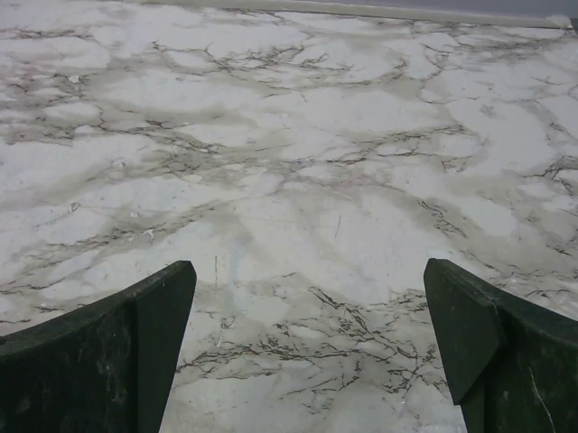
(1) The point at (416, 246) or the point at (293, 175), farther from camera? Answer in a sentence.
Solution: Checking the point at (416, 246) against the point at (293, 175), the farther from the camera turns out to be the point at (293, 175).
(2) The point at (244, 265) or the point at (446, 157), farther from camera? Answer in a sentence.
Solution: Checking the point at (244, 265) against the point at (446, 157), the farther from the camera turns out to be the point at (446, 157).
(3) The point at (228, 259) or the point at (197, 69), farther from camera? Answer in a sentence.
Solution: Checking the point at (228, 259) against the point at (197, 69), the farther from the camera turns out to be the point at (197, 69).
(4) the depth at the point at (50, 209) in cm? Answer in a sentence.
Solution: The point at (50, 209) lies at roughly 27.4 cm from the camera.
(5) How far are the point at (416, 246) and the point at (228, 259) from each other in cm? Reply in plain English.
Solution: Straight-line distance, the point at (416, 246) to the point at (228, 259): 12.1 cm.
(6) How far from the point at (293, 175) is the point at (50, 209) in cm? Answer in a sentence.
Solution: Measured point to point, the point at (50, 209) and the point at (293, 175) are 16.3 cm apart.
